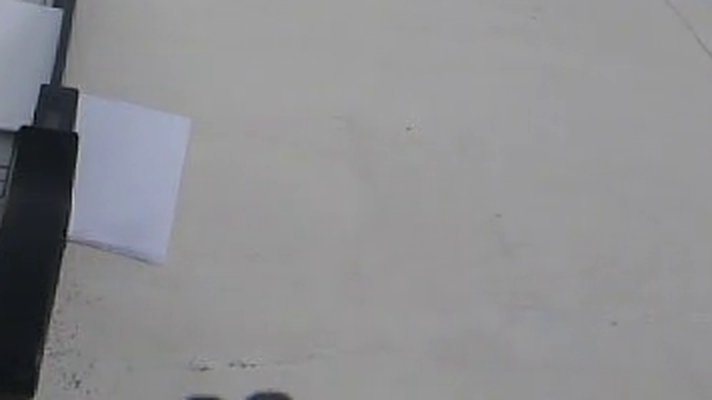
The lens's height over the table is 26.1 centimetres.
